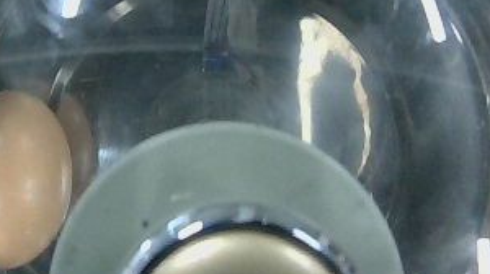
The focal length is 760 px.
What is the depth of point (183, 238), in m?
0.129
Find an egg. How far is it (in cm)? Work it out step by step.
Location: (8, 165)
Edges: (8, 92), (8, 268)
Apparent span = 268 - 92 = 176 px
Real span ≈ 5.8 cm
Depth = focal length * real span / apparent span = 760 * 5.8 / 176 = 25.0 cm
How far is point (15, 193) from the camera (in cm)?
24.4
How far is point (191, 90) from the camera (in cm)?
28.2
